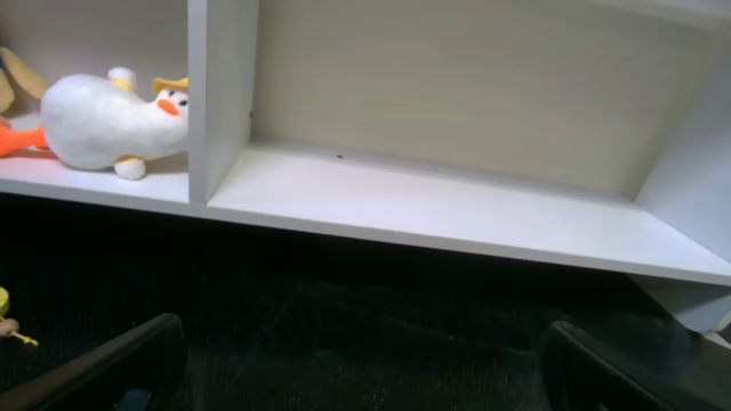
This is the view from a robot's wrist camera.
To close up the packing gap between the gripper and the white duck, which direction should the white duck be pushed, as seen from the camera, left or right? right
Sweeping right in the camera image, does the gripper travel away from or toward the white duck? away from
